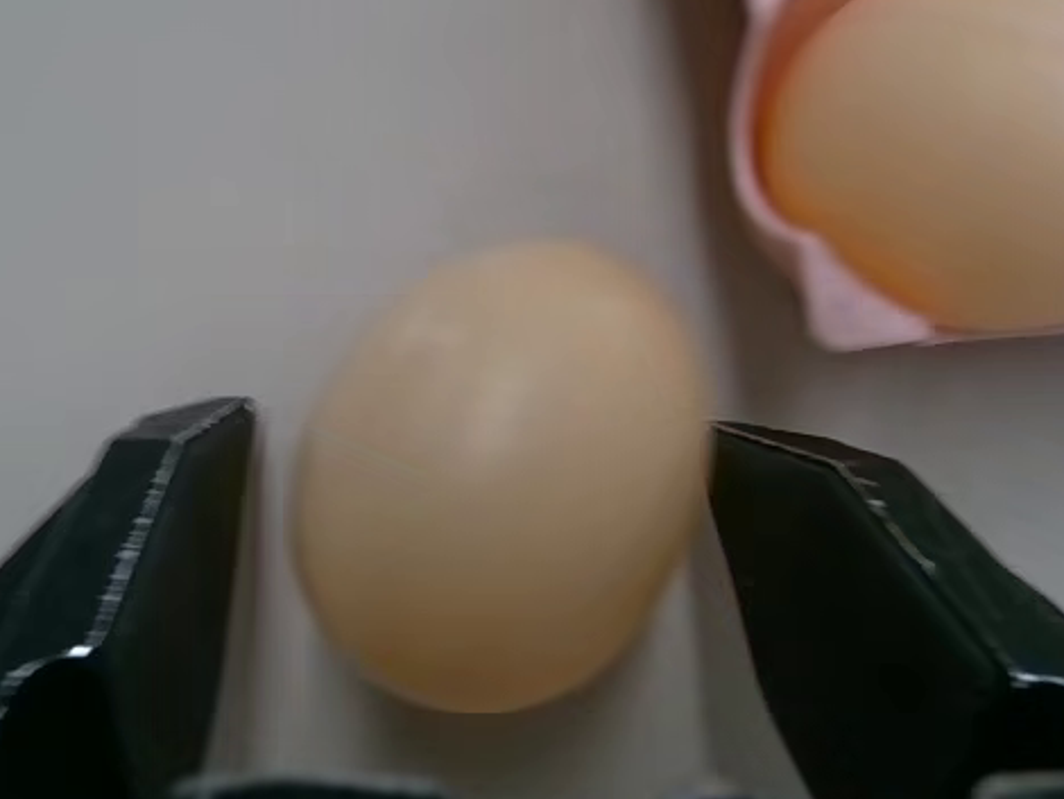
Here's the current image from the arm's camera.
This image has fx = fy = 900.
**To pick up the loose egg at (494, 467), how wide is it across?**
The loose egg at (494, 467) has a width of 1.4 inches.

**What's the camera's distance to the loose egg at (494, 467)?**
The z-distance from the camera to the loose egg at (494, 467) is 3.0 inches.

